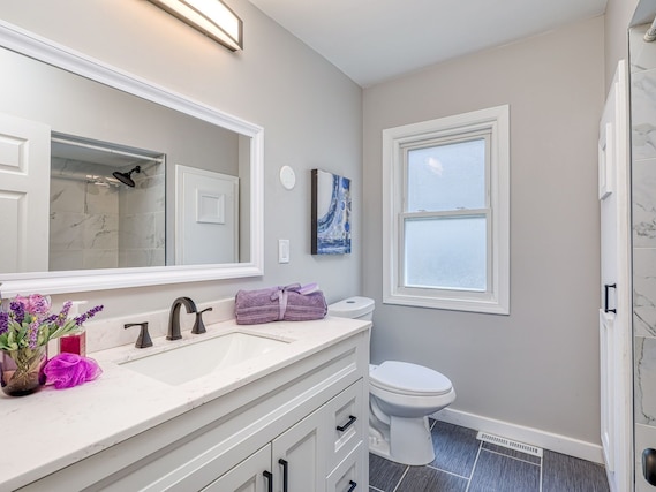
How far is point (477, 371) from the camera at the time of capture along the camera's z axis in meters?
2.19

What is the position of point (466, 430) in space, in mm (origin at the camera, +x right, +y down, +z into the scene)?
(875, 1164, 2186)

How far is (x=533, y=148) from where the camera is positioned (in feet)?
6.67

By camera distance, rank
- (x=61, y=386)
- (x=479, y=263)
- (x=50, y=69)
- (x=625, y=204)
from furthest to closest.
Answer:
1. (x=479, y=263)
2. (x=625, y=204)
3. (x=50, y=69)
4. (x=61, y=386)

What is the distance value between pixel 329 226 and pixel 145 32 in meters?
1.31

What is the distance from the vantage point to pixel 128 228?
1.24 meters

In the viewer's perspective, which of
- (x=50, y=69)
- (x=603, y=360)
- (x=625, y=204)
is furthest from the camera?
(x=603, y=360)

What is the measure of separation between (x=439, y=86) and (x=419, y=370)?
72.0 inches

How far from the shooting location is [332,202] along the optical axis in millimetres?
2217

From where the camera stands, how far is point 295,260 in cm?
198

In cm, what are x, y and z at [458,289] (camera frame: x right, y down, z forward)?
(87, 29, 232)

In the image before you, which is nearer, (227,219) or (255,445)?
(255,445)

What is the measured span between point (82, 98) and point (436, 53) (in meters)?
1.96

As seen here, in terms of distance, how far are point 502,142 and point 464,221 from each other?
1.76 feet

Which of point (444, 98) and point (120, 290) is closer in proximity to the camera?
point (120, 290)

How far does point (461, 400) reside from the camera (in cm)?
224

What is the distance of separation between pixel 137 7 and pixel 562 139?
2.14 m

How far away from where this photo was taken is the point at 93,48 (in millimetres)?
1152

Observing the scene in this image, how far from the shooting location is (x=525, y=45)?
80.4 inches

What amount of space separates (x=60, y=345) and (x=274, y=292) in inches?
31.3

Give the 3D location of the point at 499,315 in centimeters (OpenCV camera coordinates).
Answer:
(106, 43, 213)

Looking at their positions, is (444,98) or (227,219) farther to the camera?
(444,98)

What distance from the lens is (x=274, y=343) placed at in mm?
1342
